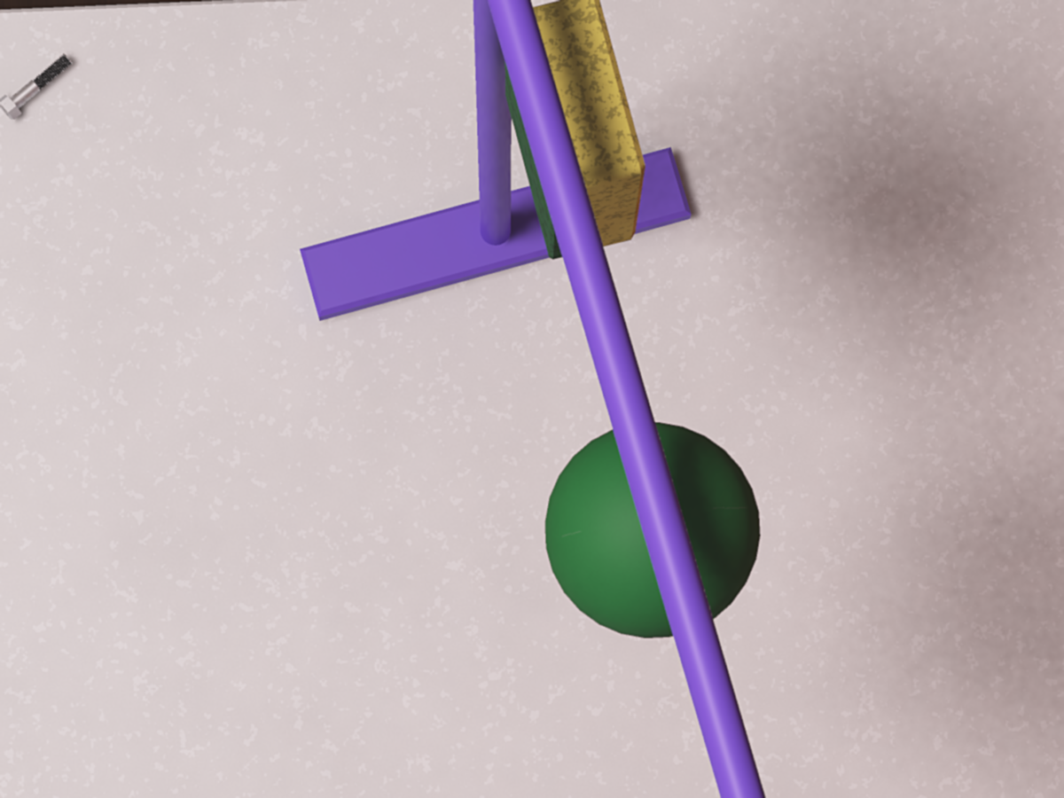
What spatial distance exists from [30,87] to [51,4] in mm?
701

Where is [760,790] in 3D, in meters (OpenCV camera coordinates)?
(0.066, 0.113, 0.979)

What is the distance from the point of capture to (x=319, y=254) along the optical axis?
140.4 cm

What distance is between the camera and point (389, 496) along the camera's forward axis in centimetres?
139.8

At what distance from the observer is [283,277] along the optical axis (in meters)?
1.414

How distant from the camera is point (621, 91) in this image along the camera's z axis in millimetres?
1054

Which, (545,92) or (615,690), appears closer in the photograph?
(545,92)

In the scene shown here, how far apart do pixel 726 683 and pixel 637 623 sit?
0.190 feet

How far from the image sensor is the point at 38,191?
142.0 cm

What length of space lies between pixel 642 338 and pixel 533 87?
406mm

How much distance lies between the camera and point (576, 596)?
1039 millimetres

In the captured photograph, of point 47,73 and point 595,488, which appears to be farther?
point 47,73

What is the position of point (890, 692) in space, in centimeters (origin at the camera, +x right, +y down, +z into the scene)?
(14.6, 12.0, 138.5)

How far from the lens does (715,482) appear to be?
40.47 inches

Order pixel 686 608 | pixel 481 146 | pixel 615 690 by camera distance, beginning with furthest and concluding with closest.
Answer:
pixel 615 690, pixel 481 146, pixel 686 608

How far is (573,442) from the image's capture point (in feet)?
4.602

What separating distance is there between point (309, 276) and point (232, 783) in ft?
0.689
